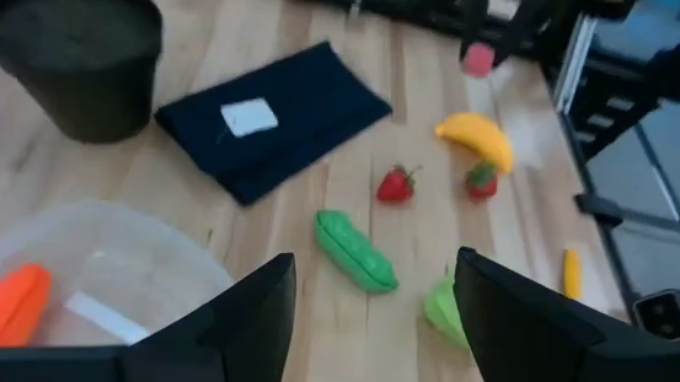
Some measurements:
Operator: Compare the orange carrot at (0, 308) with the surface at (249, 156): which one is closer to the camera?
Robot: the orange carrot at (0, 308)
